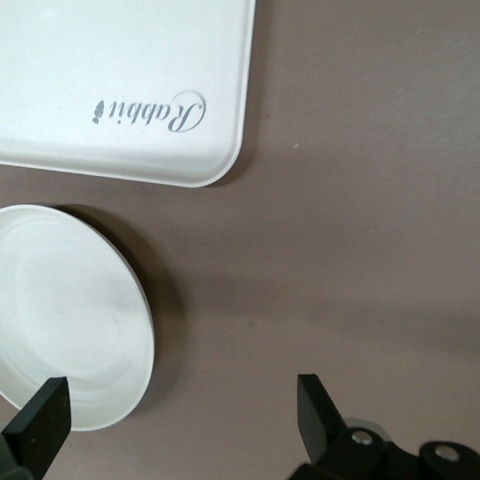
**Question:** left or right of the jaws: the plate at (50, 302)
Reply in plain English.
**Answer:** I'm going with left.

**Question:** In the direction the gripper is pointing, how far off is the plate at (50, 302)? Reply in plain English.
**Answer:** Close to 172 millimetres.

